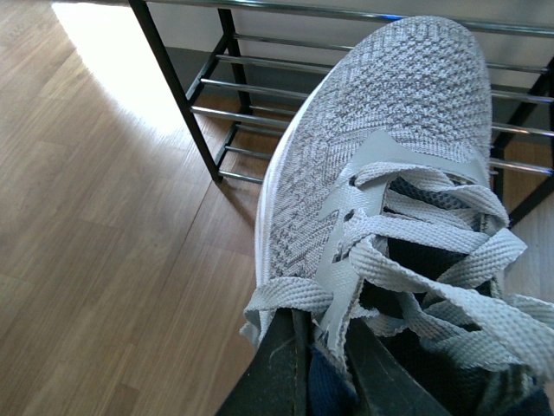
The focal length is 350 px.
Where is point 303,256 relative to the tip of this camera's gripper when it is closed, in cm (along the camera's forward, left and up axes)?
(0.6, 0.1, 0.8)

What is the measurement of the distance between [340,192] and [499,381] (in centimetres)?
6.4

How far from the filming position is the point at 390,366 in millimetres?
65

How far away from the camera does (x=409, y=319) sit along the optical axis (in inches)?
3.71

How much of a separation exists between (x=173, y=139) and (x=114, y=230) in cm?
24.8

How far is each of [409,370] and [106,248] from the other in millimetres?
671

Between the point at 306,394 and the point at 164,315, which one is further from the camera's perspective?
the point at 164,315

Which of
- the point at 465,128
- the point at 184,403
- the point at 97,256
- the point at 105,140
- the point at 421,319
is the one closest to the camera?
the point at 421,319

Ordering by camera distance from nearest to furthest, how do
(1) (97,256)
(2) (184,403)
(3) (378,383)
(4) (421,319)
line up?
1. (3) (378,383)
2. (4) (421,319)
3. (2) (184,403)
4. (1) (97,256)

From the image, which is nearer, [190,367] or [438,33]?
[438,33]

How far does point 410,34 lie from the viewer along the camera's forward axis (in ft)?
0.482

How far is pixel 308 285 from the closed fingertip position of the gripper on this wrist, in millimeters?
14

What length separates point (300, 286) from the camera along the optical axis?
88 mm

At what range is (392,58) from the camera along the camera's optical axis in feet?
0.467

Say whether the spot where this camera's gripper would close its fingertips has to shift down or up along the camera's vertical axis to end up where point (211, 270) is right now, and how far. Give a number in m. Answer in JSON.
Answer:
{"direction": "down", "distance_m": 0.083}

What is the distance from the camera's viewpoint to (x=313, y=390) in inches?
2.77

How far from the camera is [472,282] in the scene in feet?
0.290

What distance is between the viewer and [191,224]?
0.672 m

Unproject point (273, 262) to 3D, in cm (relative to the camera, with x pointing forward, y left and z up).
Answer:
(11.5, 0.1, -1.6)

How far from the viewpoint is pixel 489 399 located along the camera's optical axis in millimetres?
79

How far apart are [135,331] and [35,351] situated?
17.2 cm

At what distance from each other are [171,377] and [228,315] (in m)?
0.127

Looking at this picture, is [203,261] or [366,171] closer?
[366,171]

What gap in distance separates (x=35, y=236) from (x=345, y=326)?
805mm

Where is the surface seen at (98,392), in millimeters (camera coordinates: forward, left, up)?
(540, 282, -283)

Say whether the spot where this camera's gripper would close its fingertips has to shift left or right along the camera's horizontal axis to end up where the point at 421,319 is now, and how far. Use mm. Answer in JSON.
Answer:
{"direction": "right", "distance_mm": 30}

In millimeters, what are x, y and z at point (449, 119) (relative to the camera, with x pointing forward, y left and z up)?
(132, -66, 36)
